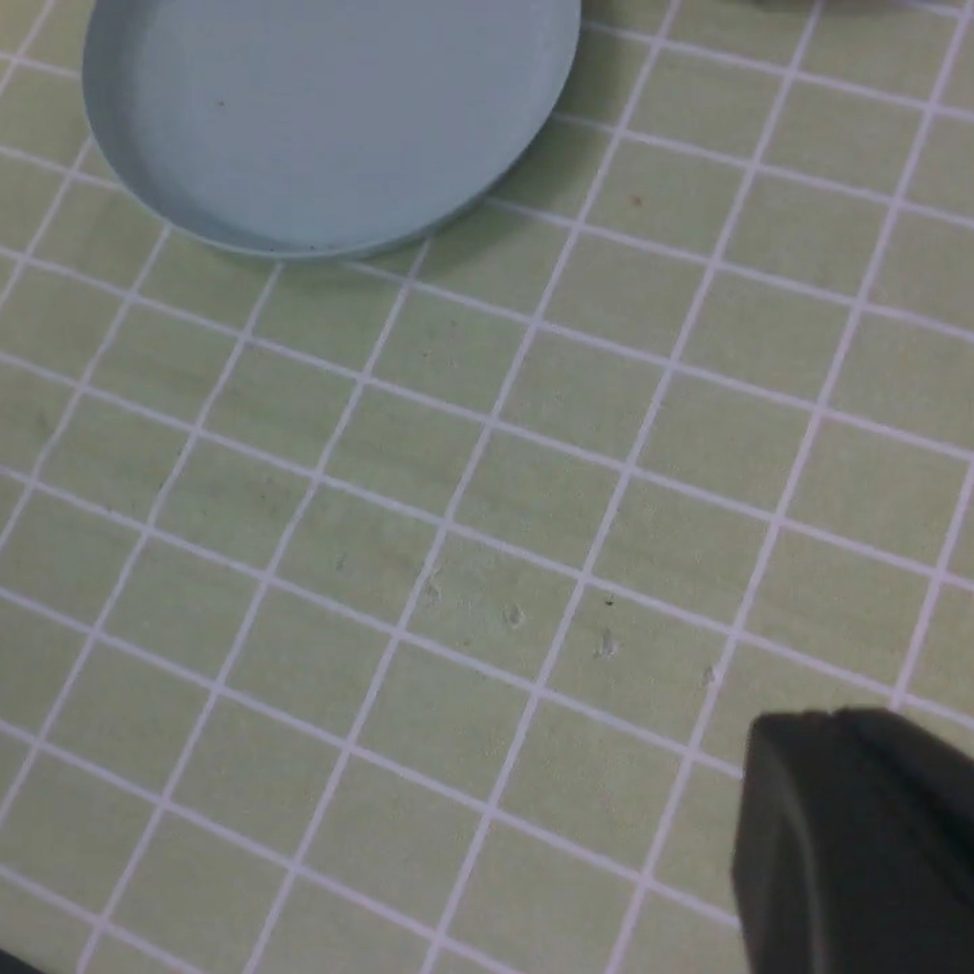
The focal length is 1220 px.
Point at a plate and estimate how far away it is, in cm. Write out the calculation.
Location: (310, 123)
Opposite edges: (92, 129), (537, 129)
Span in pixels = 537 - 92 = 445 px
Actual span ≈ 16.6 cm
Depth = focal length * actual span / span in pixels = 1220 * 16.6 / 445 = 45.5 cm
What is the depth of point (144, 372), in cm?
44.3
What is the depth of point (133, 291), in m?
0.455
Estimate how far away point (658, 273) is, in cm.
41.9
